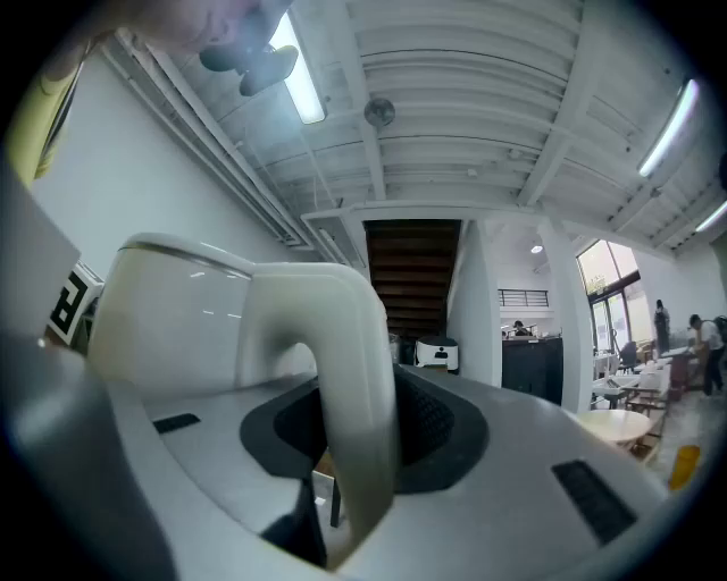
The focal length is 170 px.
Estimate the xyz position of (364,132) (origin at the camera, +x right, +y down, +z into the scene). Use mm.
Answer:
(-13, -1292, 1138)

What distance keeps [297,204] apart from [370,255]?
135.0cm

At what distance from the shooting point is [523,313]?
364.8cm

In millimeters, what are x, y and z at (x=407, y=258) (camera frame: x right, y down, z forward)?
(643, -455, 2590)

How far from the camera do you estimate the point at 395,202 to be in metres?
1.810

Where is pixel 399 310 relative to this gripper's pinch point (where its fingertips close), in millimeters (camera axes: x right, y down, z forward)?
(668, 395, 3208)

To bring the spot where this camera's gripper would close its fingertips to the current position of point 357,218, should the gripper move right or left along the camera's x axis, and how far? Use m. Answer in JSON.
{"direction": "left", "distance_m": 0.101}

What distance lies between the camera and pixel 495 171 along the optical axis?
53.70 inches

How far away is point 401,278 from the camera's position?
9.046ft

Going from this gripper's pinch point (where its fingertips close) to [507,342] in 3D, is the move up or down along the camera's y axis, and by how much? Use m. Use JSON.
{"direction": "down", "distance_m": 0.485}

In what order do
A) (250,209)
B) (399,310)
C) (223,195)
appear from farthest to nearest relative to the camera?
(399,310), (250,209), (223,195)

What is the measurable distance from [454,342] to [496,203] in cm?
179.5

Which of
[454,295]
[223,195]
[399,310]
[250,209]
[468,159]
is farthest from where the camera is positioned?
[399,310]

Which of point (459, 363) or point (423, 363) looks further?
point (459, 363)

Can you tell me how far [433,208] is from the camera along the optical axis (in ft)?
5.810

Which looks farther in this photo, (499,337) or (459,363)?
(459,363)

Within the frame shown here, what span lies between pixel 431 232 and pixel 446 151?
3.462 ft

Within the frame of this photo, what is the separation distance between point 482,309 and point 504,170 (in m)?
1.529

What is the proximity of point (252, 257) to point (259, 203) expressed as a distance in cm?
75.3

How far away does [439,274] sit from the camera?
8.664ft

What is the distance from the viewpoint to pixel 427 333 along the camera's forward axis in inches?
131.37

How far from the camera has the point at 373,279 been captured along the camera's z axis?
113.50 inches

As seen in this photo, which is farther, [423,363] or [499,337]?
[423,363]

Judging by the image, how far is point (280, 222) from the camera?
2237 mm

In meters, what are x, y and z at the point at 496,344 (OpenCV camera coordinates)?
(1.223, 0.531, 1.329)

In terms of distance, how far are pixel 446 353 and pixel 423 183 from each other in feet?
6.967

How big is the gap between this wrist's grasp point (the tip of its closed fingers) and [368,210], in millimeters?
2093
